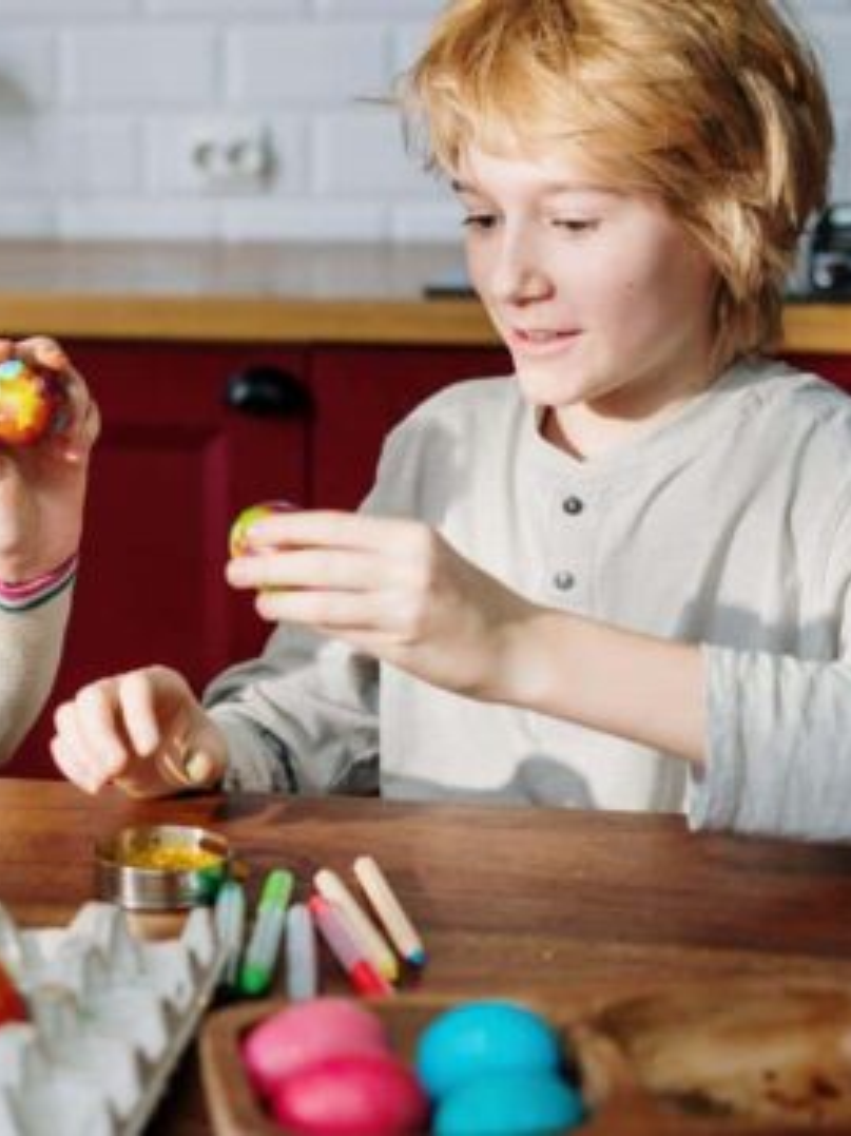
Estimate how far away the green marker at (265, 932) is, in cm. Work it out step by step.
Opposite edges: (285, 868), (249, 997)
True size parallel to the image plane ≈ 7.0 cm
Size in the image = √((285 − 249)² + (997 − 868)²) = 134 px
Focal length ≈ 2550 px
Depth = focal length × true size ÷ size in the image = 2550 × 7.0 ÷ 134 = 133.2 cm
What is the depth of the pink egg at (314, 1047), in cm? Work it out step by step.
Opposite edges: (244, 1061), (378, 1017)
True size parallel to the image plane ≈ 6.0 cm
Size in the image = √((378 − 244)² + (1061 − 1017)²) = 141 px
Depth = focal length × true size ÷ size in the image = 2550 × 6.0 ÷ 141 = 108.5 cm
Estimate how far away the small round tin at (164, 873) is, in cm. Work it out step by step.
Opposite edges: (98, 867), (231, 867)
True size parallel to the image plane ≈ 7.6 cm
Size in the image = 231 − 98 = 133 px
Depth = focal length × true size ÷ size in the image = 2550 × 7.6 ÷ 133 = 145.7 cm
